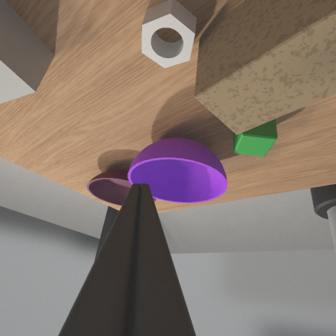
[request] the depth at the spot at pixel x=315, y=25? Roughly is fine.
[reply] 10 centimetres
[request] The nut near x=175, y=20 is less than 9 centimetres from camera, true?
[reply] no
[request] How far does the bowl near x=179, y=174 lie from the point of view of this shot? Roughly is fine.
[reply] 31 centimetres
[request] From the camera, how far is the cube near x=255, y=139? Roughly is fine.
[reply] 21 centimetres
[request] Nearer to camera: the spot at pixel x=26, y=116, or the box near x=276, y=60?
[reply] the box near x=276, y=60
[request] Given 8.5 centimetres, is the spot at pixel x=158, y=43 nearer the camera than that?
[reply] no
[request] Estimate the real-world distance between the bowl near x=179, y=174 and the spot at pixel x=244, y=190. Roughly is fine.
[reply] 11 centimetres
